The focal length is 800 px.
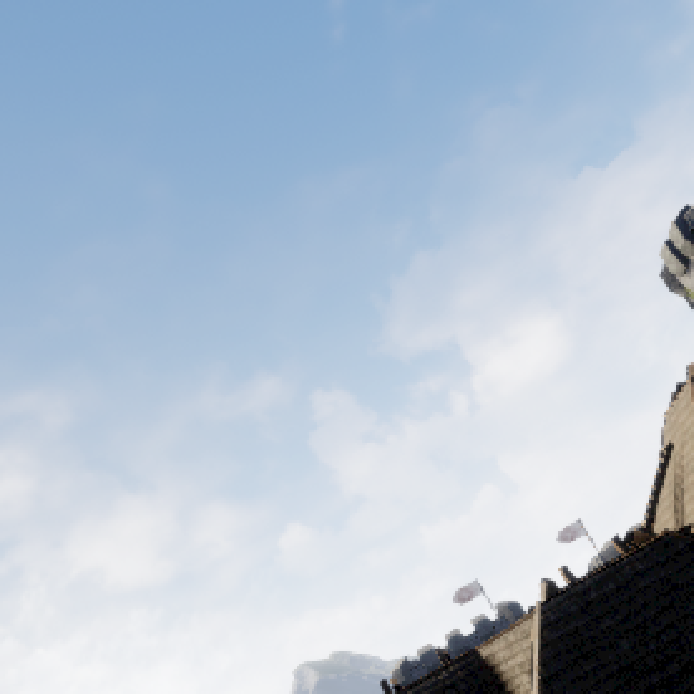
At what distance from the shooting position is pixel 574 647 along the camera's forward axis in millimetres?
13892

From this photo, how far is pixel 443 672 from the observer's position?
17345 mm

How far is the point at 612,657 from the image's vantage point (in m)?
13.4

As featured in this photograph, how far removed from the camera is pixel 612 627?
45.6ft

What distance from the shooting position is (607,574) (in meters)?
14.8

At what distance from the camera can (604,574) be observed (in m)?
14.8
